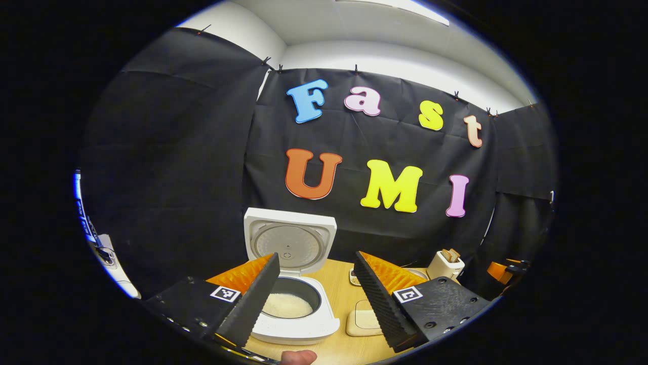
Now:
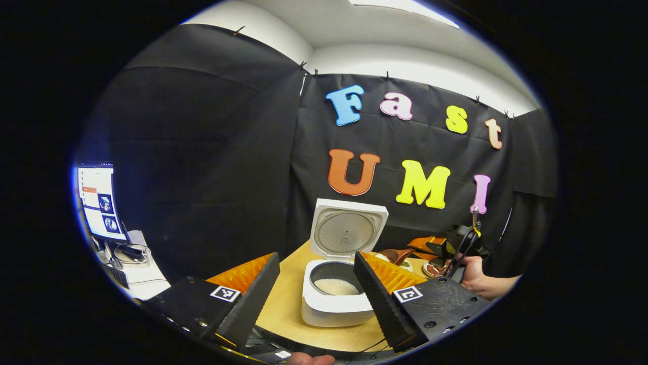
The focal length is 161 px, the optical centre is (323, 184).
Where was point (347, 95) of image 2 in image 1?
[309, 90]
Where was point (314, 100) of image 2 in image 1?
[274, 97]
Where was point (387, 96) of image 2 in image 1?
[353, 90]
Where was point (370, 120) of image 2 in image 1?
[332, 116]
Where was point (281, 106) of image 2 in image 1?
[238, 103]
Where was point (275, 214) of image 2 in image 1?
[230, 220]
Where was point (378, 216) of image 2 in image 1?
[324, 229]
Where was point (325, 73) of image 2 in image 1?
[289, 68]
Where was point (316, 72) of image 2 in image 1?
[280, 67]
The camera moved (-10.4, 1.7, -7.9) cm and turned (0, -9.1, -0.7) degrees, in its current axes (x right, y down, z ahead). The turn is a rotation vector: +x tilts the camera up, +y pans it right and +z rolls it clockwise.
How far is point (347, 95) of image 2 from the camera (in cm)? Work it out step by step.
Match in image 1: (309, 90)
Lens distortion: too large to triangulate
Estimated depth ≈ 98.1 cm
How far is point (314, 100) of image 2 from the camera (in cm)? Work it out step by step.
Match in image 1: (274, 97)
Lens distortion: too large to triangulate
Estimated depth ≈ 102.3 cm
